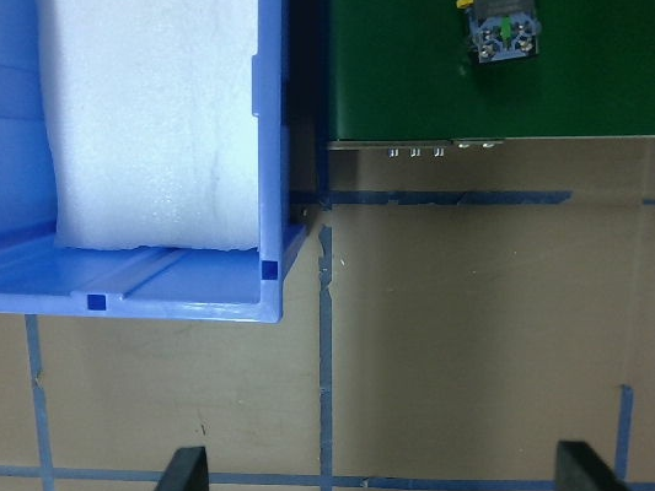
[request] Where along the depth axis is the spot at 538,227, counting from the camera?
[reply] 428mm
[request] How much more distant from the viewpoint is the spot at 414,231 than the yellow button located at 465,3?
[reply] 107mm
[request] Say how far the spot at 35,375 is from the yellow button located at 465,3.
[reply] 431mm
[request] Depth reading at the spot at 87,330?
[reply] 464mm
